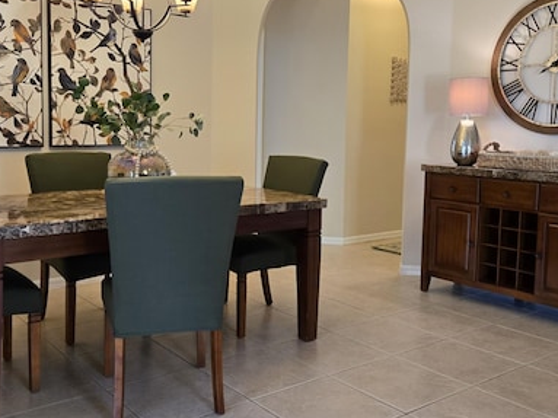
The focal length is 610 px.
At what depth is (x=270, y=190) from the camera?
3.52 metres

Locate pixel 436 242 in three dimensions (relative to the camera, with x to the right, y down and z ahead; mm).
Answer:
(1058, 220, 4176)

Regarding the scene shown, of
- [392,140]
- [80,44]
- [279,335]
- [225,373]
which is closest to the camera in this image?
[225,373]

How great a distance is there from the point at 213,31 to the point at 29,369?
10.3ft

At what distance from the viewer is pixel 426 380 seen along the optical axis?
9.12 feet

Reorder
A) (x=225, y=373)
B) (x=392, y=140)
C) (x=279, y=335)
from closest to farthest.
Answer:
(x=225, y=373)
(x=279, y=335)
(x=392, y=140)

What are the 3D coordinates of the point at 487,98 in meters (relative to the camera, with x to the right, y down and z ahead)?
(1.37, -0.73, 4.03)

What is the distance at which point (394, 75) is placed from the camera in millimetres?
5869

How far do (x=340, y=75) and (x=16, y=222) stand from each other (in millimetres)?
3871

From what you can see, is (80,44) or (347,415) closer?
(347,415)

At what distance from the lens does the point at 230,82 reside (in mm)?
4849

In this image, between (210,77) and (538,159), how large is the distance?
2.54 meters

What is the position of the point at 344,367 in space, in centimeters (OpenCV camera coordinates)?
(30, 73, 289)

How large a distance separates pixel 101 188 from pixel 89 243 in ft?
3.92

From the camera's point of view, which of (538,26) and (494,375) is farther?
(538,26)

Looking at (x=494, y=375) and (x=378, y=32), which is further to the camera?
(x=378, y=32)

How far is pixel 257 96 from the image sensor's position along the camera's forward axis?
4.85 meters

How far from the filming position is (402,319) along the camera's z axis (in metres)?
3.63

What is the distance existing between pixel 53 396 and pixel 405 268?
2905 millimetres

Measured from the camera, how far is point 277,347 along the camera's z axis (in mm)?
3123

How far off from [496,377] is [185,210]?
5.41 feet

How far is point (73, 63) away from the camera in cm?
400

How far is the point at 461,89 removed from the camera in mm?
4017
